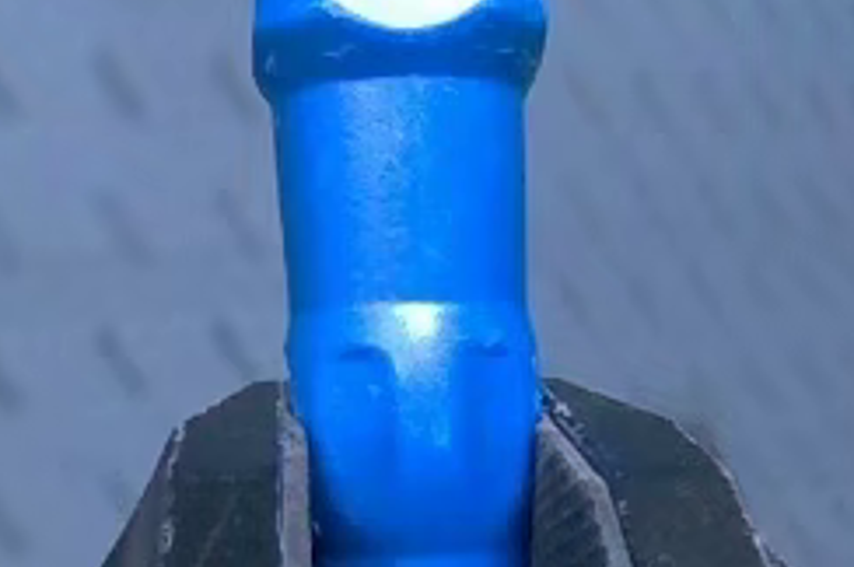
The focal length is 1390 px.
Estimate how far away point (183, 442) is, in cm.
8.9
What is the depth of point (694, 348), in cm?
41.7
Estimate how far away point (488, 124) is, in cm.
9.8
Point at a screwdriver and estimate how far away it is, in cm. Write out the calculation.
Position in the image: (393, 159)
Endpoints: (293, 387), (538, 386)
Size in pixels = sqrt((538 - 293)^2 + (387 - 386)^2) = 245 px
True size ≈ 1.7 cm
Distance = focal length * true size / size in pixels = 1390 * 1.7 / 245 = 9.6 cm
